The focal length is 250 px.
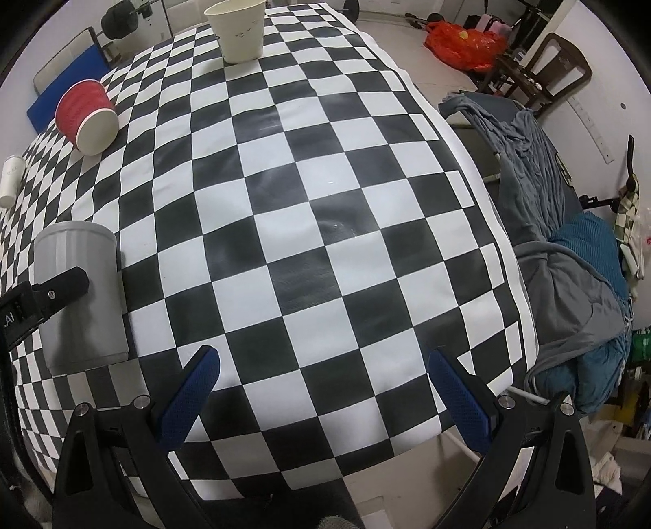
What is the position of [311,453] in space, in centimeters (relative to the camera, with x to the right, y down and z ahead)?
(-0.9, 13.3, 15.4)

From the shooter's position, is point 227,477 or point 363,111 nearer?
point 227,477

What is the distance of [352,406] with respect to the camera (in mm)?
163

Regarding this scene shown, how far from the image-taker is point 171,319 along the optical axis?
16.5 cm

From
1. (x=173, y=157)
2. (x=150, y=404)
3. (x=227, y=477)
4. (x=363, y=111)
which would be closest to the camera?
(x=150, y=404)

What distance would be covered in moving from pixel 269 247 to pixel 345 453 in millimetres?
167

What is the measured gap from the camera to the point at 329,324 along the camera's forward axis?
17.3 cm

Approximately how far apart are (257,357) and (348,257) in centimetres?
9.7

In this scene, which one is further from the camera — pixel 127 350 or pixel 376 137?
pixel 376 137

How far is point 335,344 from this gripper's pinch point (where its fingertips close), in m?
0.04

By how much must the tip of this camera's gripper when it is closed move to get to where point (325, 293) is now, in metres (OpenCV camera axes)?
(0.000, -0.025, 0.047)

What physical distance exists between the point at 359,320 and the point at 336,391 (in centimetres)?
5.4

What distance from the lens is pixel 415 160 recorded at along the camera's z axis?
20.2 centimetres

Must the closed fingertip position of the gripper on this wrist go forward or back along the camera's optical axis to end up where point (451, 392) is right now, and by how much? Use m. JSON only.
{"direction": "back", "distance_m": 0.042}

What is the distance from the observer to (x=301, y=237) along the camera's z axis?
0.18 metres

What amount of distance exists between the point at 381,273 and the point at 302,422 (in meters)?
0.12

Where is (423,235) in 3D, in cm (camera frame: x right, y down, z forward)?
(8.0, -3.3, 18.9)

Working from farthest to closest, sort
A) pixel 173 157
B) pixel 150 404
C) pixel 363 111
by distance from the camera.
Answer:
pixel 363 111 > pixel 173 157 > pixel 150 404

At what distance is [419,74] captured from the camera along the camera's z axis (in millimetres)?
1184

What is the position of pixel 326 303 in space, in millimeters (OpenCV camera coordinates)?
(1, 19, 175)

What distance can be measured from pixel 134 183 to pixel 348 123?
217 millimetres

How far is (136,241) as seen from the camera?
173 millimetres

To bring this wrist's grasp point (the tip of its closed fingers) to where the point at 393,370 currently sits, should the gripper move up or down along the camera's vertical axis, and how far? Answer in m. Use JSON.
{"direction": "down", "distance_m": 0.032}

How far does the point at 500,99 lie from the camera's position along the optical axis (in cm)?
87.1

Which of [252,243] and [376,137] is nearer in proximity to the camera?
[252,243]

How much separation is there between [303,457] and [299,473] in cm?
1.6

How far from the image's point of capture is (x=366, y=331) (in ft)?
0.57
